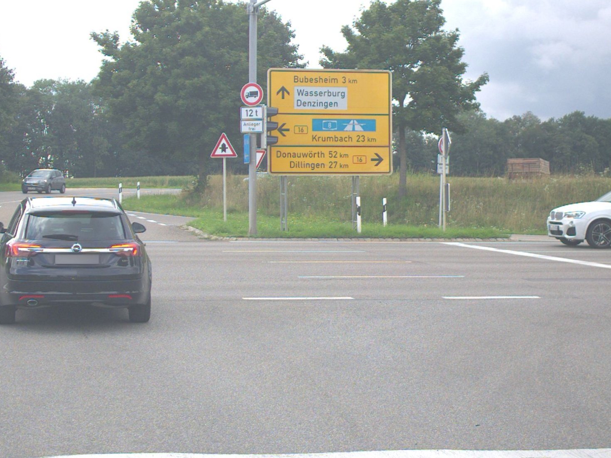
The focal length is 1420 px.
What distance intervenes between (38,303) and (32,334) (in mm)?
468

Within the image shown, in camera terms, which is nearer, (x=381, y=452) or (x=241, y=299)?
(x=381, y=452)

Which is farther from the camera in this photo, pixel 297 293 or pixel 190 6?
pixel 190 6

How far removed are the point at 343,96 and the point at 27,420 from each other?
28.6 meters

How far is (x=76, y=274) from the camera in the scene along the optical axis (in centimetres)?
1556

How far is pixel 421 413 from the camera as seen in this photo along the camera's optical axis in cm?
1061

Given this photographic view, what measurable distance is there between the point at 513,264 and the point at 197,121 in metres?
39.6

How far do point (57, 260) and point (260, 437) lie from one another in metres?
6.82

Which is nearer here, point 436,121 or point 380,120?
point 380,120

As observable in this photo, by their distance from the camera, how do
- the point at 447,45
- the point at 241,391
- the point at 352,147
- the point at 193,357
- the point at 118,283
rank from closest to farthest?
the point at 241,391 → the point at 193,357 → the point at 118,283 → the point at 352,147 → the point at 447,45

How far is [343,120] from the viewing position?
1497 inches

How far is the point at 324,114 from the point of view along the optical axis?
3798 cm

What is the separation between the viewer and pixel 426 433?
972 centimetres

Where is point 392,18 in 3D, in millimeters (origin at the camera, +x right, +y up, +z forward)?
(3417, 8168, 55678)

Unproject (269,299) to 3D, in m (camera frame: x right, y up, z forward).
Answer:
(-0.51, -0.99, 20.13)

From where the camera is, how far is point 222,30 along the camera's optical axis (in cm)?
6548

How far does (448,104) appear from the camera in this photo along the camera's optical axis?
54.9 metres

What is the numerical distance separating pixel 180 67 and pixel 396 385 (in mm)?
56016

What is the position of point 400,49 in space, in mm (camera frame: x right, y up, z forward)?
(3588, 6724, 53751)

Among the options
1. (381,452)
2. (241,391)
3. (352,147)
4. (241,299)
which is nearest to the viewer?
(381,452)

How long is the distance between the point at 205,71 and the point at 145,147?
190 inches

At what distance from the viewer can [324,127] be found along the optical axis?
1495 inches

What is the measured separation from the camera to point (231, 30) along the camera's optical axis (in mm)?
67210
